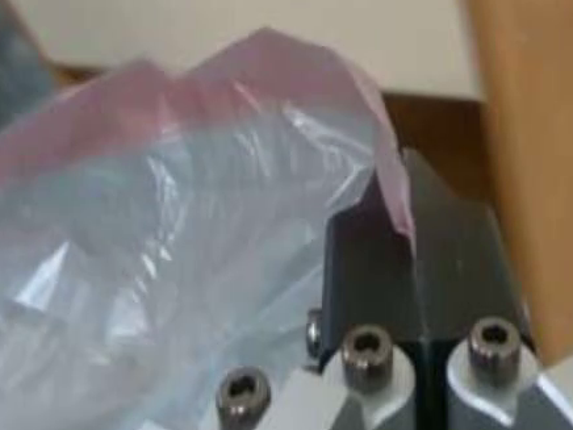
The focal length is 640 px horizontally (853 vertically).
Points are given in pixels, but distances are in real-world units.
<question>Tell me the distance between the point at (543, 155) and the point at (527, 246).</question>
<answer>Roughly 1.8 inches.</answer>
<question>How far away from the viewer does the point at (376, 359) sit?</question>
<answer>Roughly 3.7 inches.</answer>
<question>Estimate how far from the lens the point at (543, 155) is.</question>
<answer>Roughly 15.9 inches.</answer>
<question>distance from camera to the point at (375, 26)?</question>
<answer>Roughly 14.1 inches.</answer>
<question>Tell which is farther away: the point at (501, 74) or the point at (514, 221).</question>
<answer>The point at (514, 221).</answer>
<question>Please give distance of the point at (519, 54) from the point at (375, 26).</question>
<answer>Roughly 3.2 inches.</answer>
